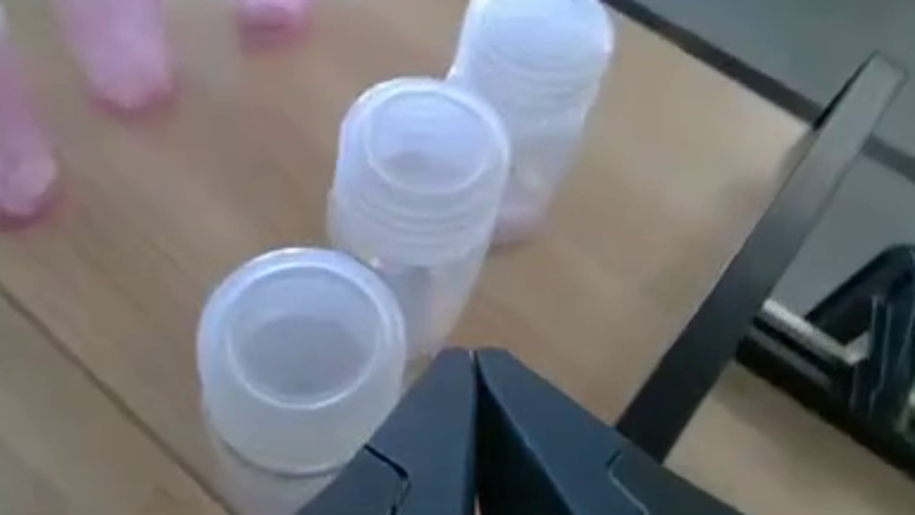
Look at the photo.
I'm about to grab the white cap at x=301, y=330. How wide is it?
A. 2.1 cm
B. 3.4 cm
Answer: B.
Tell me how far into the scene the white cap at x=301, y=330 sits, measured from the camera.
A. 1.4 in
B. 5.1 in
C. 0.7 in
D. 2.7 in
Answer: B.
